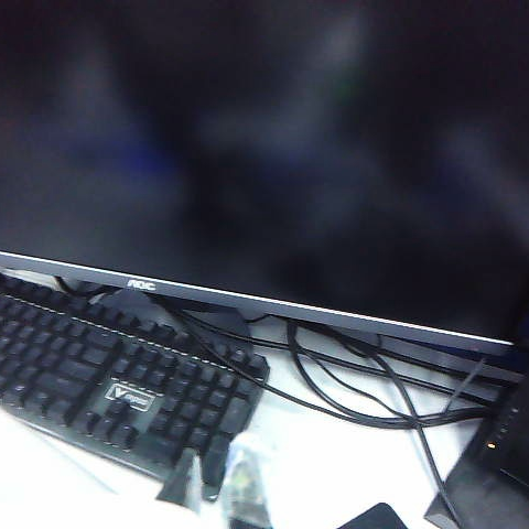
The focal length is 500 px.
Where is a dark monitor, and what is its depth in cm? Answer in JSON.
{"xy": [371, 165], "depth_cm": 33.8}
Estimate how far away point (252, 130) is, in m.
0.34
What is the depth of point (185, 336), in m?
0.51
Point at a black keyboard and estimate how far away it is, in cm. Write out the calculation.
Pixel: (117, 385)
Opposite edges: (42, 430), (92, 303)
Size in pixels = sqrt((92 - 42)**2 + (430 - 303)**2) = 136 px
Physical size ~ 13.7 cm
Distance = focal length * physical size / size in pixels = 500 * 13.7 / 136 = 50.4 cm
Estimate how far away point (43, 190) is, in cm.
39.8
